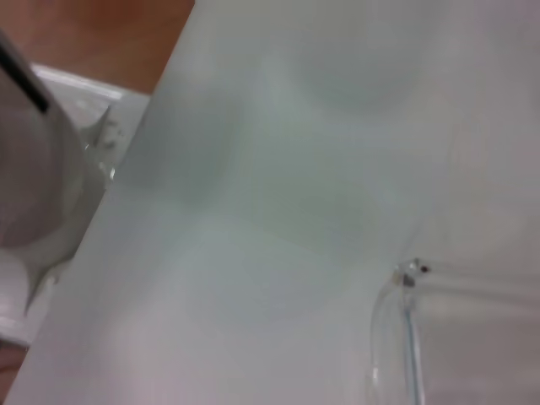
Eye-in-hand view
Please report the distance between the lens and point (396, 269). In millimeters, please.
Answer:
roughly 246 mm
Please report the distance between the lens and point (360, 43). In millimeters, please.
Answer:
roughly 275 mm
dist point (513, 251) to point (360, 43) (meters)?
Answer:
roughly 0.132 m
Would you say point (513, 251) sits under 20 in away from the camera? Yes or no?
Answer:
yes
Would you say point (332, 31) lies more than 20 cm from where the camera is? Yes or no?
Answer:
yes
